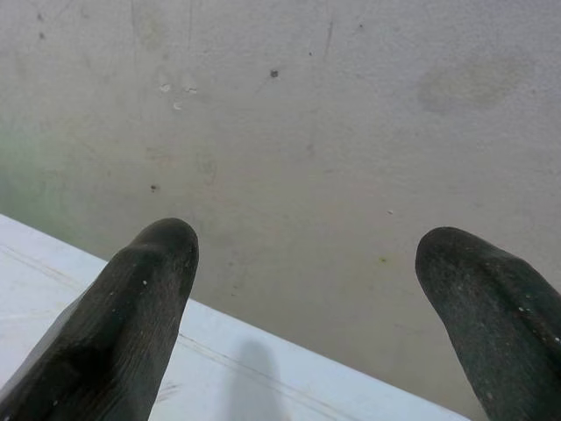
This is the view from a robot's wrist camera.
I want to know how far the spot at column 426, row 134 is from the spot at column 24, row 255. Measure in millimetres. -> 324 millimetres
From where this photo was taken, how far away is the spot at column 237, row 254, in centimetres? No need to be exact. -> Around 48 centimetres.
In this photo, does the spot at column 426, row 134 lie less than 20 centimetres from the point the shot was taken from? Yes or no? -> no
